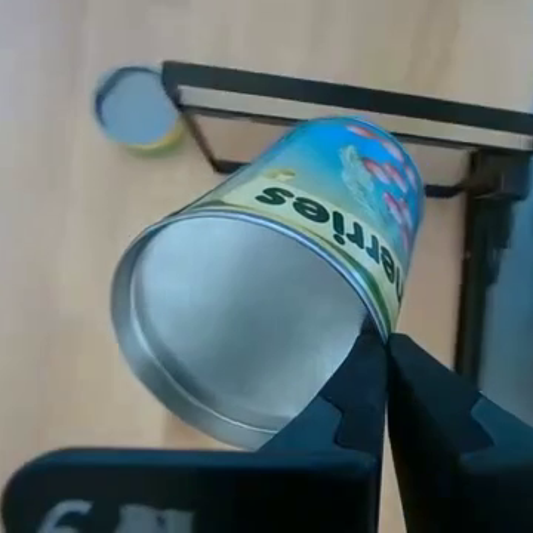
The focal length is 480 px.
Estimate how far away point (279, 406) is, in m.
0.126
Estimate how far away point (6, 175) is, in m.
0.382
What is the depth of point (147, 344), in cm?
12.3
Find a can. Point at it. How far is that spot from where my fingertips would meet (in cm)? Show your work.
Where the fingertips would meet: pixel (380, 355), depth ≈ 11.0 cm
Can: pixel (258, 276), depth ≈ 11.6 cm
Forward = object depth - fingertip depth = 11.6 - 11.0 = 0.6 cm
Right of the fingertips ≈ -2.9 cm
Down from the fingertips ≈ -1.8 cm
Total distance = sqrt(forward^2 + right^2 + down^2) = sqrt(0.6^2 + (-2.9)^2 + (-1.8)^2) = 3.5 cm
